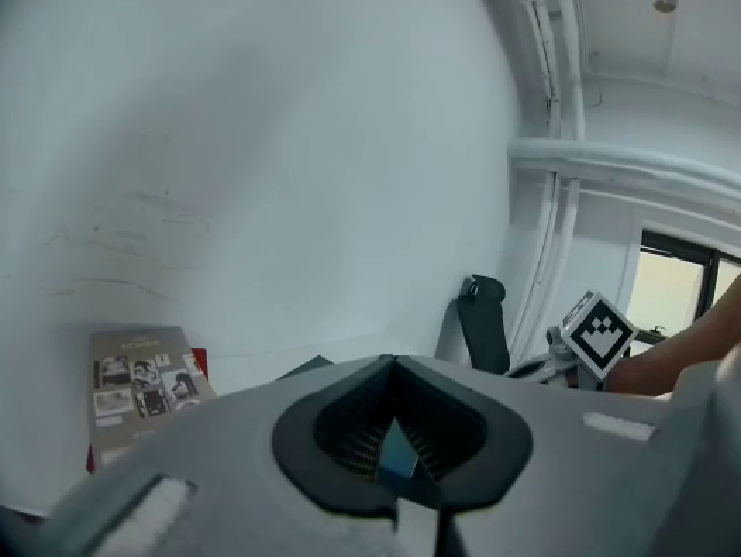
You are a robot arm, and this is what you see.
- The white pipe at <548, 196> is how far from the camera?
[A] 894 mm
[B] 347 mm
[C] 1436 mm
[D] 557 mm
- C
